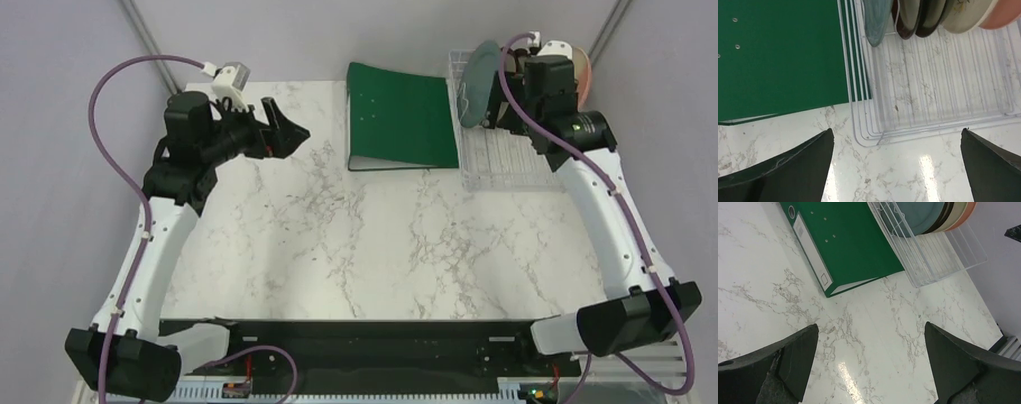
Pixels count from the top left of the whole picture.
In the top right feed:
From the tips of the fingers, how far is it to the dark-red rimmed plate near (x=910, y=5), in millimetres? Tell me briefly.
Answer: The dark-red rimmed plate near (x=910, y=5) lies roughly 290mm from the fingertips.
